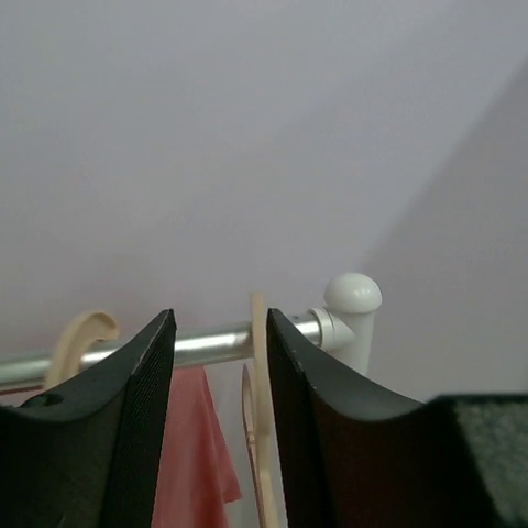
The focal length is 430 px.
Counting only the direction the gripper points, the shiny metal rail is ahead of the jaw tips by 1 cm.
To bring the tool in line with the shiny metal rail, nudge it left.
